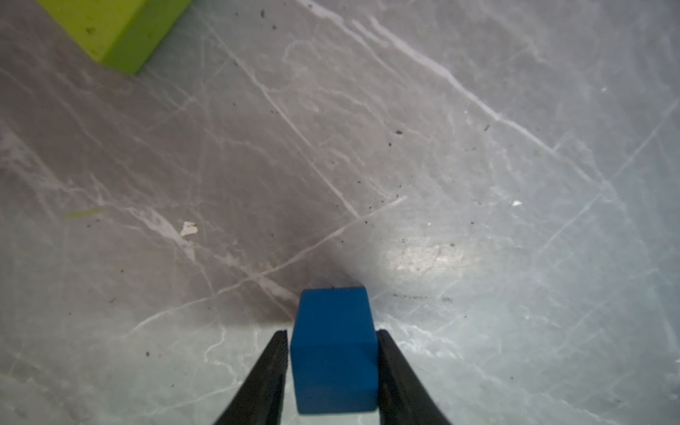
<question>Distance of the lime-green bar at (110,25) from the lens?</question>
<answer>Approximately 70 mm.</answer>
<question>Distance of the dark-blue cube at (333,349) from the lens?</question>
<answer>Approximately 79 mm.</answer>
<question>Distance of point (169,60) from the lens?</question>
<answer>Approximately 85 mm.</answer>
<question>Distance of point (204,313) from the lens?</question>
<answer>Approximately 111 mm.</answer>
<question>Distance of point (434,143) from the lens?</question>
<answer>Approximately 92 mm.</answer>
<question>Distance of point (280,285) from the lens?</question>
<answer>Approximately 108 mm.</answer>
